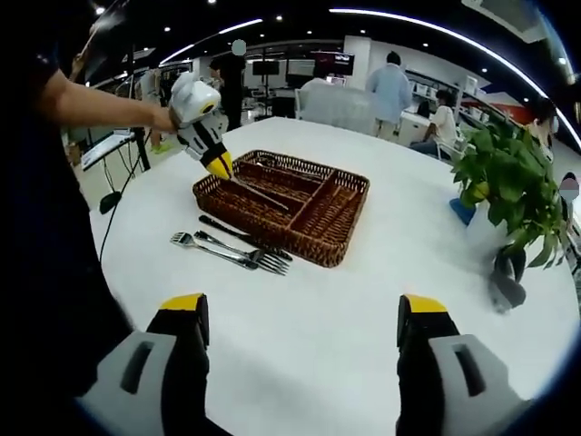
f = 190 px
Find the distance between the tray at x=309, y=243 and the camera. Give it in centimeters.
~29.7 cm.
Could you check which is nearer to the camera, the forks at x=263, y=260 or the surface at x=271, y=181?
The forks at x=263, y=260.
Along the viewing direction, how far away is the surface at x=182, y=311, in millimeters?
~75 mm.
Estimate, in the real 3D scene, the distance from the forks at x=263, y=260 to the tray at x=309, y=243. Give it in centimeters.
~8.0 cm.
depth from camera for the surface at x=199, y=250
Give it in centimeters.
~32.0 cm.
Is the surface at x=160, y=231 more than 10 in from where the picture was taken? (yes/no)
Yes.
